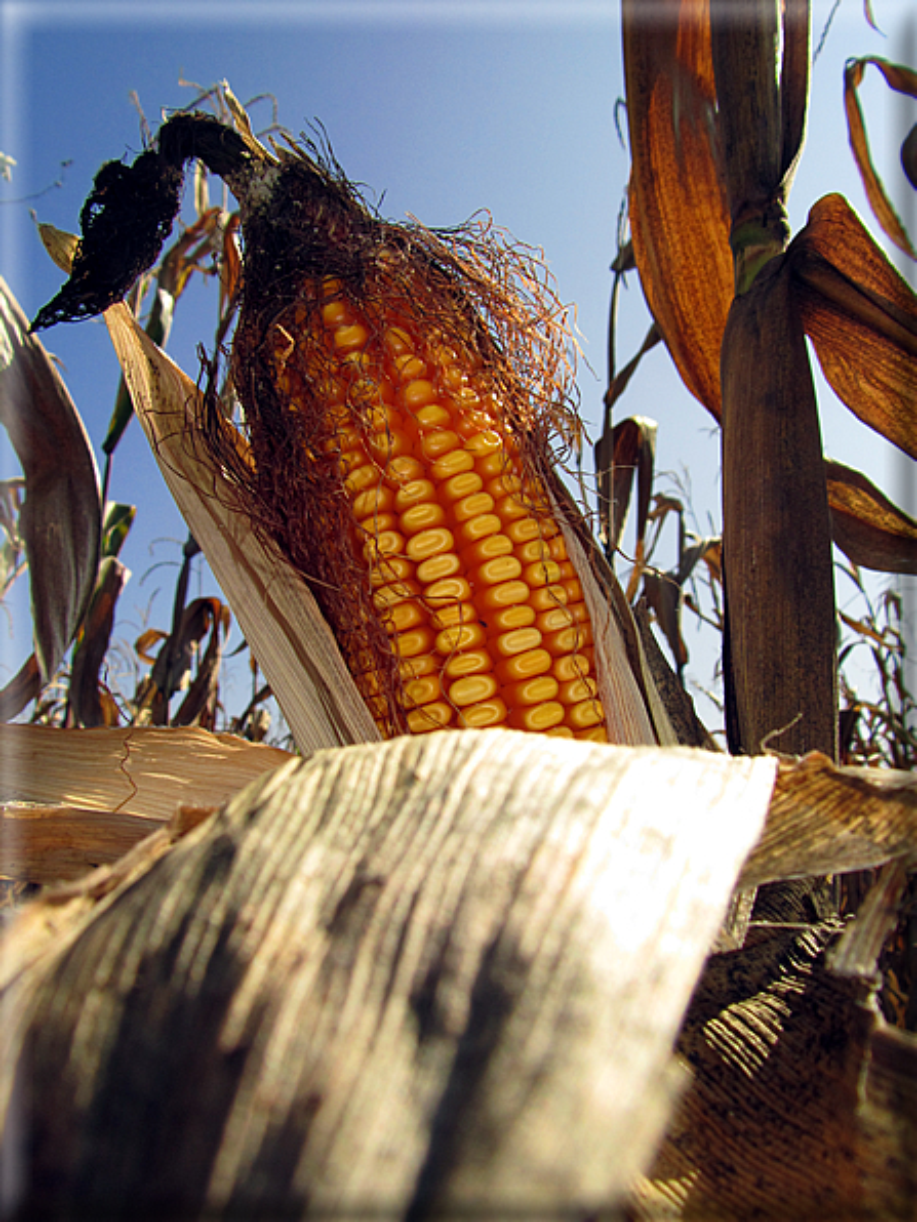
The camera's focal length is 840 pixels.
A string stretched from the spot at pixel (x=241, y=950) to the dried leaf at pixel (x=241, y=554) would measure 4in.
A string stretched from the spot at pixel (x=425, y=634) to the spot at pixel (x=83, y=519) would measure 3in.
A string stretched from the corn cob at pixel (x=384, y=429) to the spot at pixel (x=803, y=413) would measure 3in.
